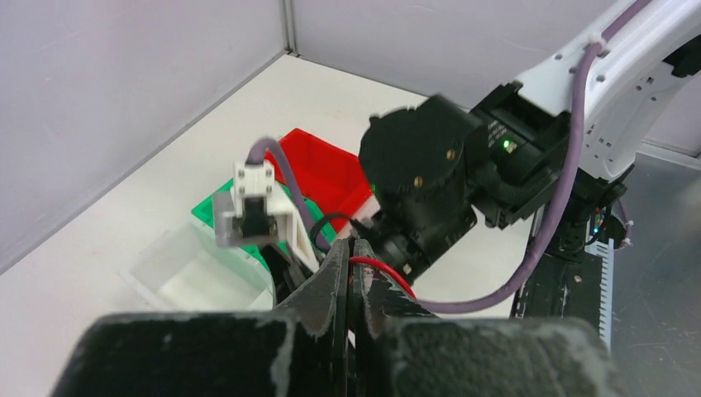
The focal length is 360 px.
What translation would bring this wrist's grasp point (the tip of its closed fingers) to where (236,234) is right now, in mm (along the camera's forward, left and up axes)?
(46, 63, 0)

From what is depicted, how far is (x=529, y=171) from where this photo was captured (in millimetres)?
228

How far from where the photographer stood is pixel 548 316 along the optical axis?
0.52m

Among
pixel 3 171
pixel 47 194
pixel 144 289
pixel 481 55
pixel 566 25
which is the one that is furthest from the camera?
pixel 481 55

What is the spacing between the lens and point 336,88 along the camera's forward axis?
2.841ft

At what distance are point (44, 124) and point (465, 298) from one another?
2.252ft

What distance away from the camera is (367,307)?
78 millimetres

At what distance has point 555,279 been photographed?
554 mm

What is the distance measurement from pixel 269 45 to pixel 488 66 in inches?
22.09

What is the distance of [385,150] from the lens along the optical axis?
0.628 ft

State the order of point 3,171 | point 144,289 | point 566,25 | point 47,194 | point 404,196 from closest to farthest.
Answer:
point 404,196 → point 144,289 → point 3,171 → point 47,194 → point 566,25

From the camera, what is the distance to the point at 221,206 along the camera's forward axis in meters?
0.19

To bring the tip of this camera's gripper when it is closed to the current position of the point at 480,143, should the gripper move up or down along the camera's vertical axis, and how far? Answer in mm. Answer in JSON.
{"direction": "up", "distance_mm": 50}

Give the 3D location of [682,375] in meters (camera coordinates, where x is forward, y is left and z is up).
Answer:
(0.468, -0.431, -0.233)

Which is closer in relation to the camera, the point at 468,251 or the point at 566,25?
the point at 468,251

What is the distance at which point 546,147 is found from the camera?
0.754 feet

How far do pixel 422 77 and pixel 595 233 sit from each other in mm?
538

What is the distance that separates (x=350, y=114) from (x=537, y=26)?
42.4 centimetres

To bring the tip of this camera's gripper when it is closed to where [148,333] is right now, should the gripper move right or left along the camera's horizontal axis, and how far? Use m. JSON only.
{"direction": "left", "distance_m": 0.017}

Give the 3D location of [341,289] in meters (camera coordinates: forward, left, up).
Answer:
(0.092, 0.004, -0.023)

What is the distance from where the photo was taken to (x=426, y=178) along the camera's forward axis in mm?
179

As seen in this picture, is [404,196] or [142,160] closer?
[404,196]

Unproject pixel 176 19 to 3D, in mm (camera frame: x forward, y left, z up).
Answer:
(672, 341, 342)

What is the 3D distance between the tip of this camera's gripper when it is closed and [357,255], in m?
0.03

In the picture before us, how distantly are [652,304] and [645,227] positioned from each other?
0.511 ft

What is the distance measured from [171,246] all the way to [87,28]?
1.192 ft
